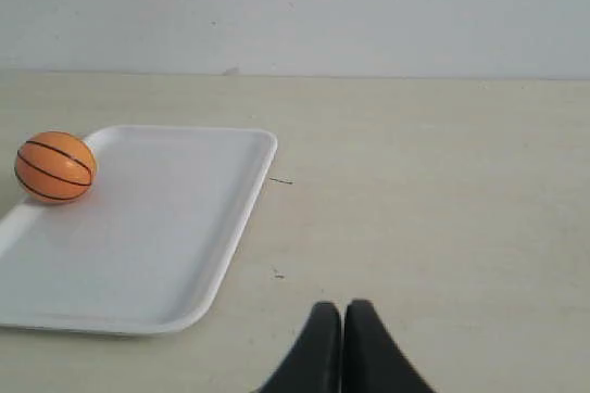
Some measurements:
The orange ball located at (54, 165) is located 40.3 cm from the end effector's fingertips.
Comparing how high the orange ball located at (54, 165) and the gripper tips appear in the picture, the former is higher.
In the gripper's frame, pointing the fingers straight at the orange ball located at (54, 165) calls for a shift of 23.4 cm left and 5.8 cm down.
